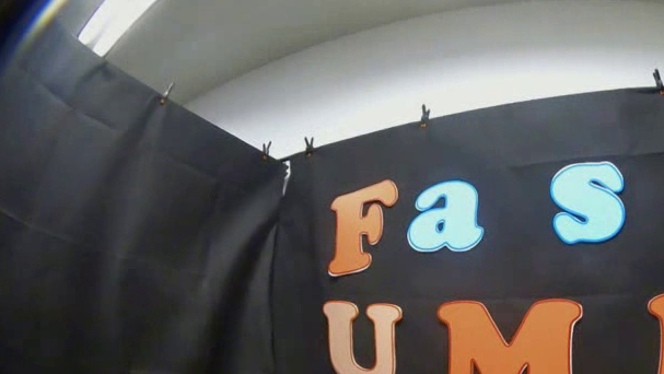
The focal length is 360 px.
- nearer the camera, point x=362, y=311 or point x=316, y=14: point x=362, y=311
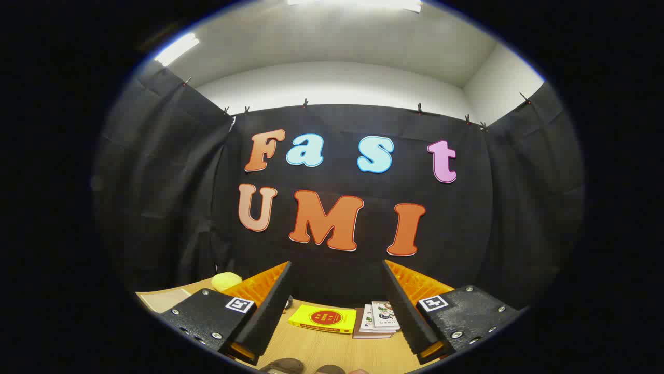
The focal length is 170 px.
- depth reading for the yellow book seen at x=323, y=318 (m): 0.513
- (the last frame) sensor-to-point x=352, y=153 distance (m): 0.891
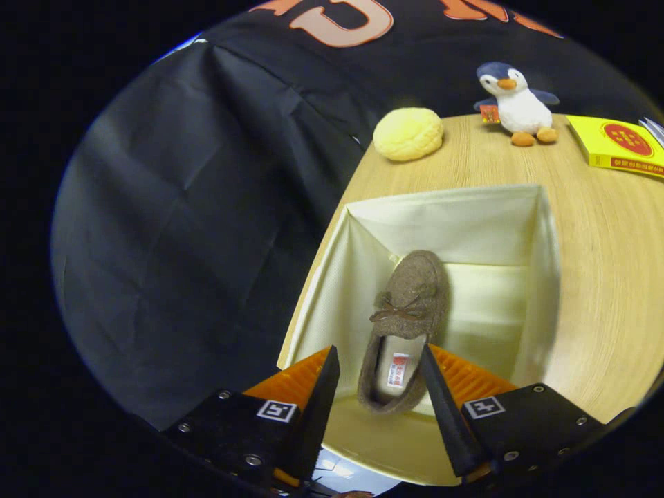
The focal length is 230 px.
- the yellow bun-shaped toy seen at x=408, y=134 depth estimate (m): 0.388
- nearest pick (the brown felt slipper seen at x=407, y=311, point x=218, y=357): brown felt slipper seen at x=407, y=311
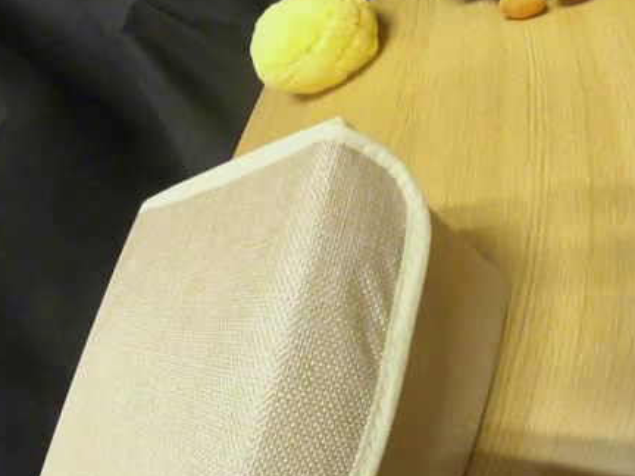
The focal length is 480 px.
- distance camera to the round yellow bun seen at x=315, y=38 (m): 0.512
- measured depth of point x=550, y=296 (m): 0.291
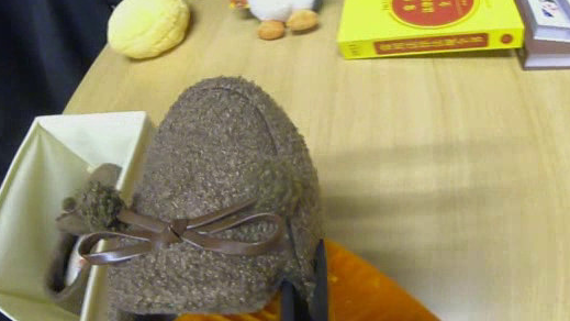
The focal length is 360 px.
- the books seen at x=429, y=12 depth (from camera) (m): 0.430
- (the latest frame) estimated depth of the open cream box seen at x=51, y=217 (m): 0.400
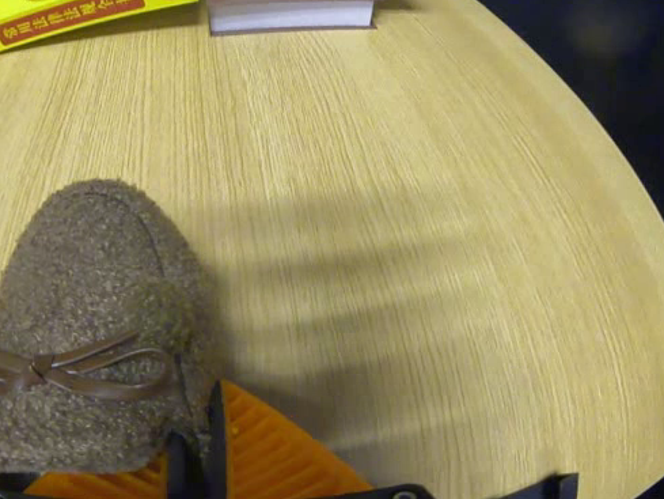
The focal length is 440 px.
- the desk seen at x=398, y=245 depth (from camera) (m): 0.236
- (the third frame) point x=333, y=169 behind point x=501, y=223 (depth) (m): 0.758
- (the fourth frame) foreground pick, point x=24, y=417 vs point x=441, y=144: point x=441, y=144
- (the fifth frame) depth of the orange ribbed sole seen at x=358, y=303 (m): 0.106
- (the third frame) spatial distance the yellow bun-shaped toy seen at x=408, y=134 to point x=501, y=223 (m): 0.332
